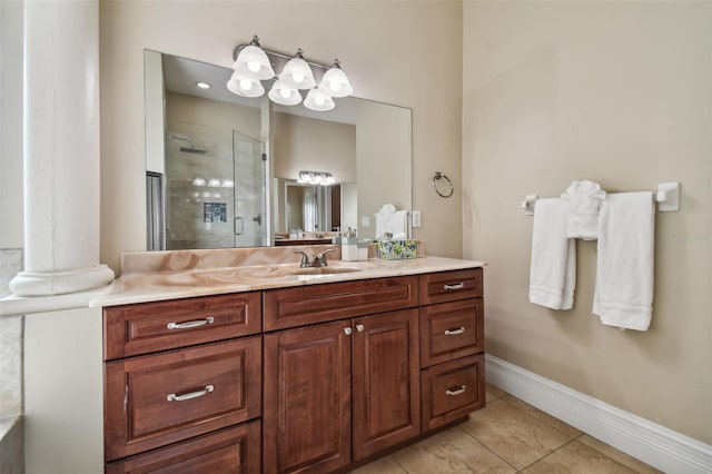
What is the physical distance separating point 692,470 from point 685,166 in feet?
4.27

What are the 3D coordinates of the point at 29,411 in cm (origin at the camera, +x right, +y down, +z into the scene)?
(-92, 49, 83)

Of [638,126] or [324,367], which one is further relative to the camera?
[638,126]

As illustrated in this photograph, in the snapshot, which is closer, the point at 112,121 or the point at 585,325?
the point at 112,121

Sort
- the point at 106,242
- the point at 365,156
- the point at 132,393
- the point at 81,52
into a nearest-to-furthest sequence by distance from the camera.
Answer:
the point at 132,393
the point at 81,52
the point at 106,242
the point at 365,156

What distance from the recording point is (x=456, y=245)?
2.33 m

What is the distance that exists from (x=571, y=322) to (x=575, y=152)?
962mm

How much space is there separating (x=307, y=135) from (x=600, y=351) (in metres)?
2.00

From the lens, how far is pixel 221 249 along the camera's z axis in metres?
1.51

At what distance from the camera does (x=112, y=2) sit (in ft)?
4.25

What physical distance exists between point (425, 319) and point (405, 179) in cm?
105

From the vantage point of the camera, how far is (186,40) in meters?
1.43

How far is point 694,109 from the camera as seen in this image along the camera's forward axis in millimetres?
1263

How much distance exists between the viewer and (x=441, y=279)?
1.50 m

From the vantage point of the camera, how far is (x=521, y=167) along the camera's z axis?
1942mm

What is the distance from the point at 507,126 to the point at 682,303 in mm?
1330

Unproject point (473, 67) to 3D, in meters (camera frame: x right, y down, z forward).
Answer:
(0.89, -1.29, 2.26)

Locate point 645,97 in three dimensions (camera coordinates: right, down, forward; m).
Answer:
(1.37, -0.66, 1.40)

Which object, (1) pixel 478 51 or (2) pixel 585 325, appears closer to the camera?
(2) pixel 585 325

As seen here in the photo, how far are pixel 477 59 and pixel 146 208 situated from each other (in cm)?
239

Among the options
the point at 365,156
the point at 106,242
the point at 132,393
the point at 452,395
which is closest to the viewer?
the point at 132,393

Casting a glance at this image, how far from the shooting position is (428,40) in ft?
7.11

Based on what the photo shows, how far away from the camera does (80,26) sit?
1074 mm
